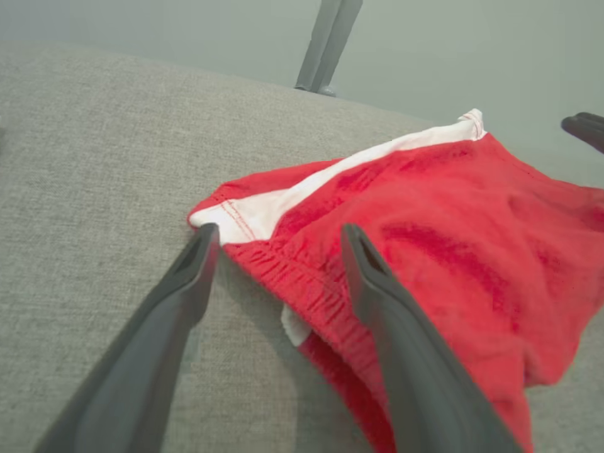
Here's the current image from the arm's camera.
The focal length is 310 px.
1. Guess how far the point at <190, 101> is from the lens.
Depth: 19.3 cm.
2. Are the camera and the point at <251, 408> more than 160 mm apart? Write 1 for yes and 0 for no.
0
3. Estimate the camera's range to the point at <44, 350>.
8.8 cm, roughly.
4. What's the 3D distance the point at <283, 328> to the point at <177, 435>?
Looks like 4.9 cm.
